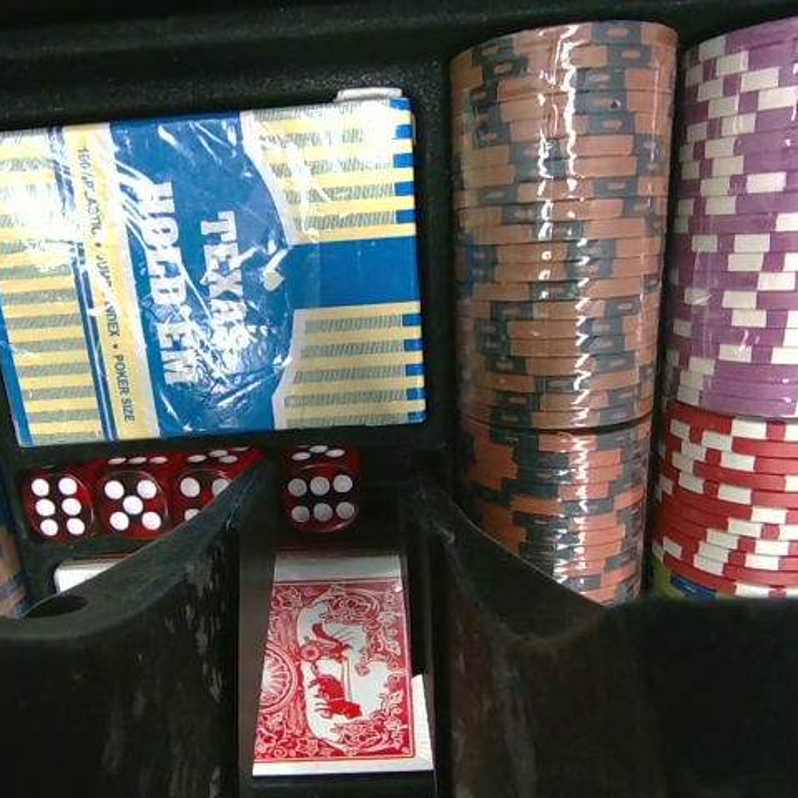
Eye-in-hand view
[request] Depth to the red die at <321, 472>, please. Roughly is fine.
[reply] about 15cm
